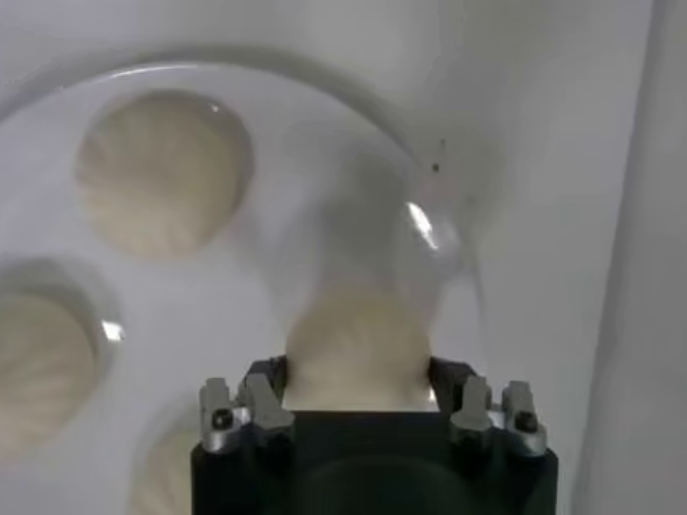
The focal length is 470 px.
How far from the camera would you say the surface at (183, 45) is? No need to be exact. About 26 centimeters.
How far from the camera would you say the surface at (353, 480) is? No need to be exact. About 13 centimeters.
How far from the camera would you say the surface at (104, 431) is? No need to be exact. About 25 centimeters.
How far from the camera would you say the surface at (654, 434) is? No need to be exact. About 29 centimeters.
